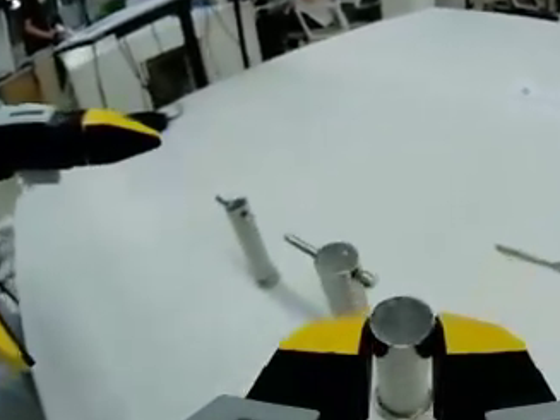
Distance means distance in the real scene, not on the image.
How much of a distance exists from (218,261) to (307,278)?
70 mm

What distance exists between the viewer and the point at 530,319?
0.516ft

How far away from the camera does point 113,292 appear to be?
0.855ft

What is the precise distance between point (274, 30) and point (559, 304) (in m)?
2.442

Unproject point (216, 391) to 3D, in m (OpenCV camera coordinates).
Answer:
(-0.041, 0.099, 0.182)

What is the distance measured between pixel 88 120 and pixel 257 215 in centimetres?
15.4

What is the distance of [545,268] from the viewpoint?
0.582 ft

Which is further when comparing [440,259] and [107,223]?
[107,223]

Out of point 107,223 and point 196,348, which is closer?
point 196,348

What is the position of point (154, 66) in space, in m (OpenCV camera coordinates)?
(-0.907, -0.909, 2.246)

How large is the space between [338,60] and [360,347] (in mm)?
583

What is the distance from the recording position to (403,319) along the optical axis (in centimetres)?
10.5

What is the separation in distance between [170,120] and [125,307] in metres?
0.341

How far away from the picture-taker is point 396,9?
2958mm

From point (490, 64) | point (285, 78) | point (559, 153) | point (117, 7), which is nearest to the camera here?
point (559, 153)

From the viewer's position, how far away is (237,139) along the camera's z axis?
414 millimetres

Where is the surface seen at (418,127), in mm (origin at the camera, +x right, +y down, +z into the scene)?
(141, -84, 347)

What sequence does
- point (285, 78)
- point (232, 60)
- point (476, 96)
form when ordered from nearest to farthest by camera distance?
point (476, 96)
point (285, 78)
point (232, 60)

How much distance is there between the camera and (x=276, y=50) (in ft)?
7.600

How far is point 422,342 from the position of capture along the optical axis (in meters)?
0.095

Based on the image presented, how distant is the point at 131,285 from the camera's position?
0.861 feet

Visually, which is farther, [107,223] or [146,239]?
[107,223]

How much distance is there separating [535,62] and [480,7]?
3926mm
